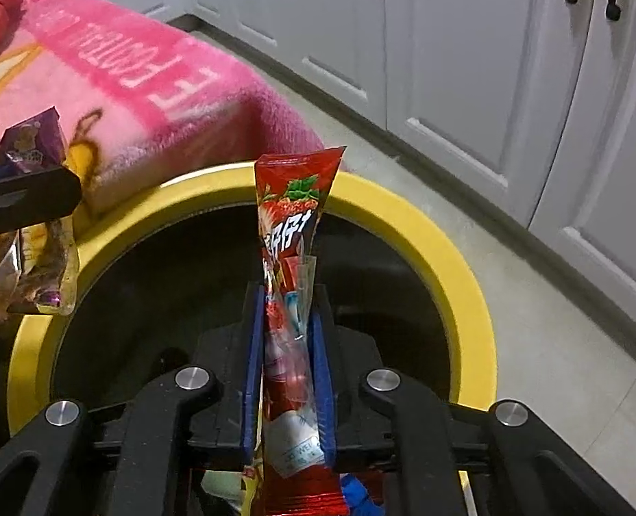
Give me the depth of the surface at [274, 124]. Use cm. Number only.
31.3
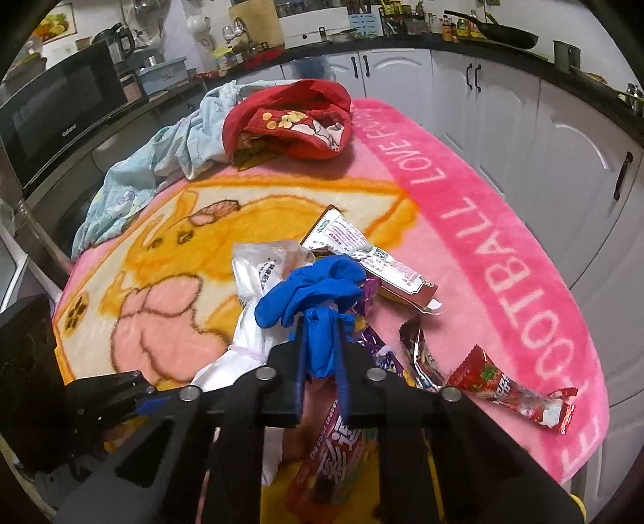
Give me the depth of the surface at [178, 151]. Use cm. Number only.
37.7
